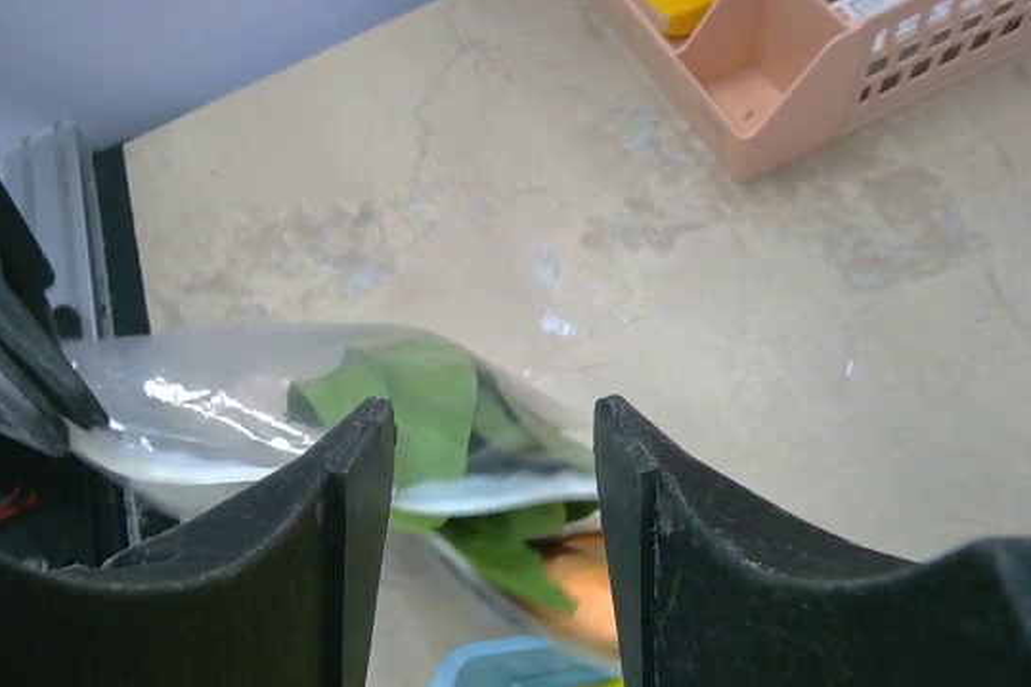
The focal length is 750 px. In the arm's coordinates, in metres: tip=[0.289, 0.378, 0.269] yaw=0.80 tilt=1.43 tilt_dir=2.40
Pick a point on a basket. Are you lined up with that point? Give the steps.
Basket: pixel (777, 71)
Spot straight below the gripper: (607, 622)
Offset right in the image ~ 0.138 m
Offset up in the image ~ 0.322 m
Image right, in the arm's axes = (cos(yaw), sin(yaw)) = (cos(0.80), sin(0.80)) = (0.697, 0.717)
Image up, in the arm's axes = (-sin(yaw), cos(yaw)) = (-0.717, 0.697)
Move = offset right * image right + offset up * image up = 0.138 * (0.697, 0.717) + 0.322 * (-0.717, 0.697) = (-0.135, 0.323) m
Goal = tip + move = (0.289, 0.378) + (-0.135, 0.323) = (0.154, 0.701) m
Length of the move = sqrt((-0.135)**2 + 0.323**2) = 0.350 m
Lined up (within 0.02 m)? 0.350 >= 0.02, so no
